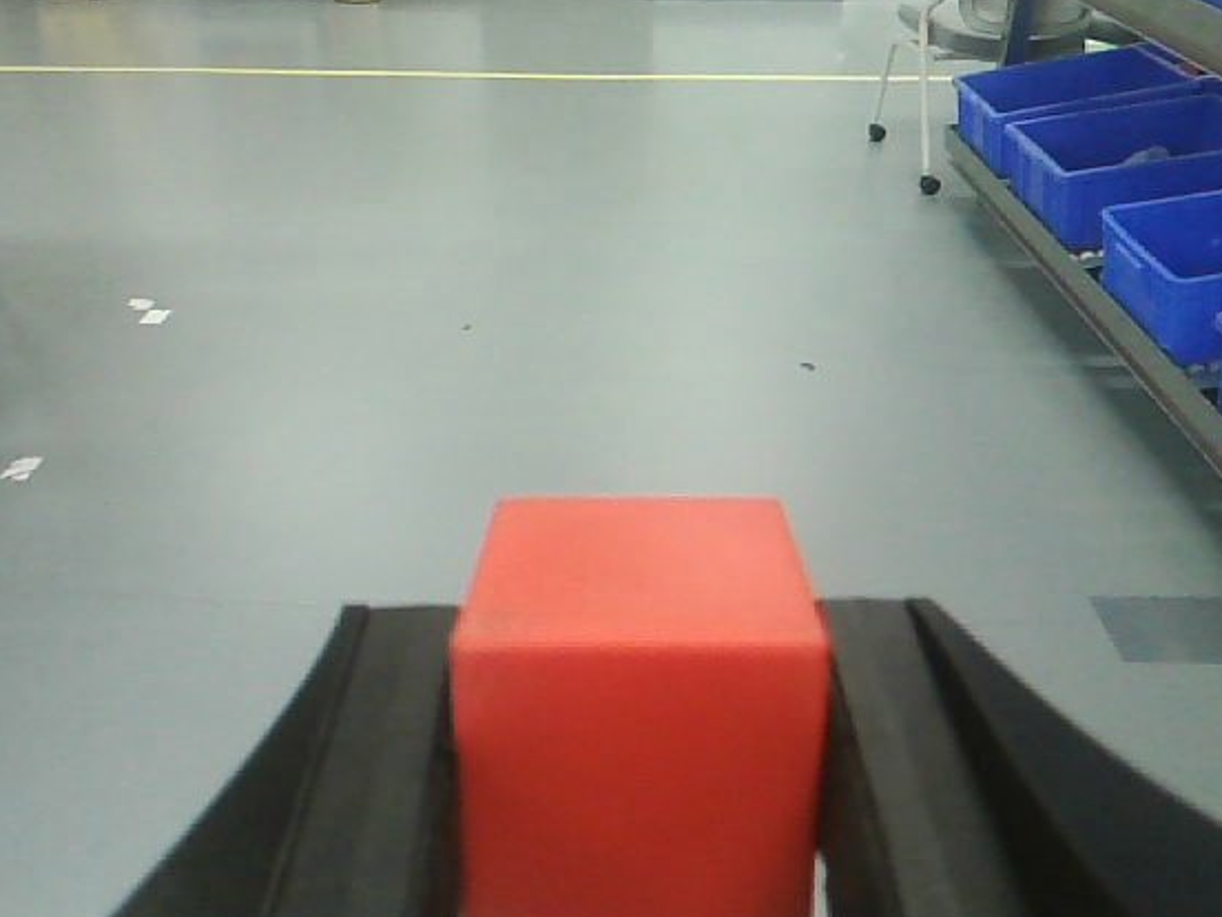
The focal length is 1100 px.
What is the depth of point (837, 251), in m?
2.613
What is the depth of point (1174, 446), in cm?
190.4
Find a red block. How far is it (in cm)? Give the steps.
Location: (643, 643)
Edges: (454, 723), (824, 723)
Apparent size = 824 - 454 = 370 px
Actual size ≈ 3.2 cm
Depth = focal length · actual size / apparent size = 1100 · 3.2 / 370 = 9.5 cm
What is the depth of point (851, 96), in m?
3.658
